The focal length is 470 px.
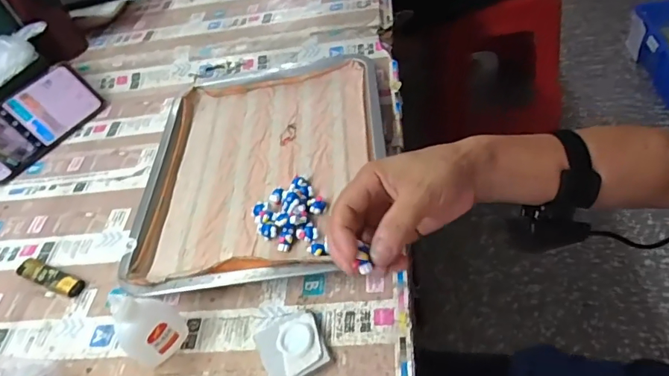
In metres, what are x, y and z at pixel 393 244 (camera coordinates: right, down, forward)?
(0.041, 0.038, 0.324)

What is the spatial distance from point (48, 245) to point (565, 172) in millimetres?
522

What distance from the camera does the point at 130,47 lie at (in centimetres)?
71.1

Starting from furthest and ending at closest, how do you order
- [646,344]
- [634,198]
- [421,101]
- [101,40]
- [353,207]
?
[421,101] > [646,344] > [101,40] > [634,198] > [353,207]

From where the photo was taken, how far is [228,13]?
0.710 m

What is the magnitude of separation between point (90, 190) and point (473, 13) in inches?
33.95

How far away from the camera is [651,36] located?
3.976ft

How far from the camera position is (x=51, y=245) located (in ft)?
1.726

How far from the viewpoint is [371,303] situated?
1.341 ft

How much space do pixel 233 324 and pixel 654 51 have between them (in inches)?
53.15

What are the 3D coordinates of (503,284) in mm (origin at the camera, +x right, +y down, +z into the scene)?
(404, 229, 1117)

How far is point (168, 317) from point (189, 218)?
12.6 cm

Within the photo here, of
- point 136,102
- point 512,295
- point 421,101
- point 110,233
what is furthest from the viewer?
point 421,101

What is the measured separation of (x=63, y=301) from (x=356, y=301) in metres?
0.284

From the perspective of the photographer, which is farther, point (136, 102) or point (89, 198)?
point (136, 102)

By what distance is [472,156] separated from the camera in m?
0.352

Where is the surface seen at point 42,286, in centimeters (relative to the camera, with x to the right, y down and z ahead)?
(-28.5, 9.6, 49.0)

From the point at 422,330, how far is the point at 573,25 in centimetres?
113.6

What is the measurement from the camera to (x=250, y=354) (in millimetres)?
402

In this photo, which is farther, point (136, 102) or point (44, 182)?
point (136, 102)

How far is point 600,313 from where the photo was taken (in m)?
1.021

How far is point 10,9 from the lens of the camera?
25.12 inches

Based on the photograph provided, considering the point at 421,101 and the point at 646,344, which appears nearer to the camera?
the point at 646,344
